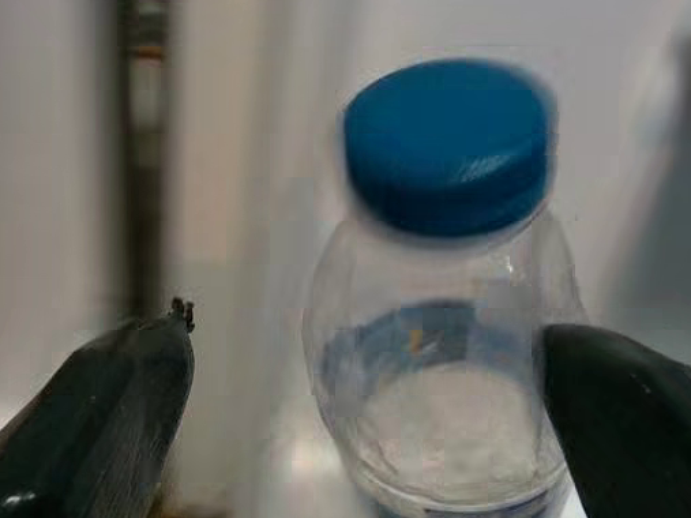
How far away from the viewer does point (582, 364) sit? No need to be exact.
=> 83 millimetres
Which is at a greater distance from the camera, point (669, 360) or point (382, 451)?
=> point (382, 451)
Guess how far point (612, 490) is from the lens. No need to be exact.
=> 73 millimetres
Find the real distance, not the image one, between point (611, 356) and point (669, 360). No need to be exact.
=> 8 millimetres
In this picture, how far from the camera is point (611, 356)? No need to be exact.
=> 82 millimetres
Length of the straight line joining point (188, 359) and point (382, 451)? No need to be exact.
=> 47 millimetres
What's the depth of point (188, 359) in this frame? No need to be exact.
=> 96 millimetres
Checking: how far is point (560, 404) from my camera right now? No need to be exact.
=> 78 millimetres
